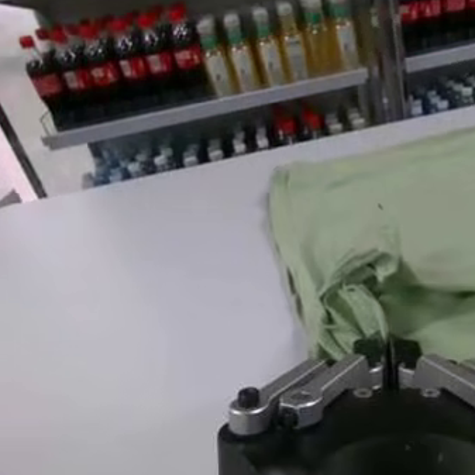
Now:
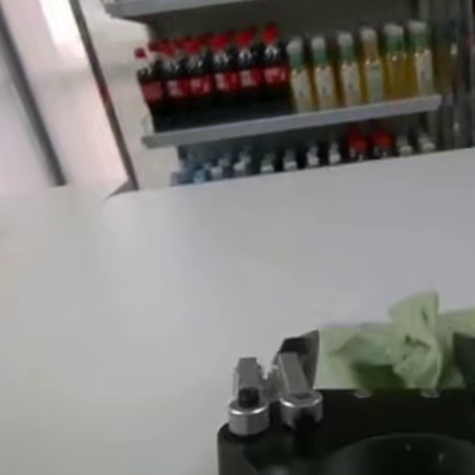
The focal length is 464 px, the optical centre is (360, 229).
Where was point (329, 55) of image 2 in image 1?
[244, 33]
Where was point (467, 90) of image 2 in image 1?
[392, 61]
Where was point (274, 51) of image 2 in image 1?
[183, 31]
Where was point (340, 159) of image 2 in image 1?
[268, 144]
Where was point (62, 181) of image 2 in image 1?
out of view
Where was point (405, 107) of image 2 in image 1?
[332, 83]
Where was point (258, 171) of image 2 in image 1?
[181, 163]
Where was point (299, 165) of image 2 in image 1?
[225, 154]
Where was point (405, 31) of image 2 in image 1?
[323, 2]
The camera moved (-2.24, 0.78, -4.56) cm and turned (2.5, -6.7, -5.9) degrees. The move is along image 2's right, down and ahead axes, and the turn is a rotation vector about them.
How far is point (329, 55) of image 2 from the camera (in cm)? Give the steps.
Match in image 1: (244, 33)
Lens distortion: small
With the camera's turn undone = (244, 33) rotated by (-2.5, 6.7, 5.9) degrees = (320, 52)
Parallax in x = 320 - 329 = -9 px, too small to triangulate
Estimated depth ≈ 133.5 cm
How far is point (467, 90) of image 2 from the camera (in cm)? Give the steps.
Match in image 1: (392, 61)
Lens distortion: small
With the camera's turn undone = (392, 61) rotated by (-2.5, 6.7, 5.9) degrees = (462, 88)
Parallax in x = 462 - 467 = -5 px, too small to triangulate
Estimated depth ≈ 127.7 cm
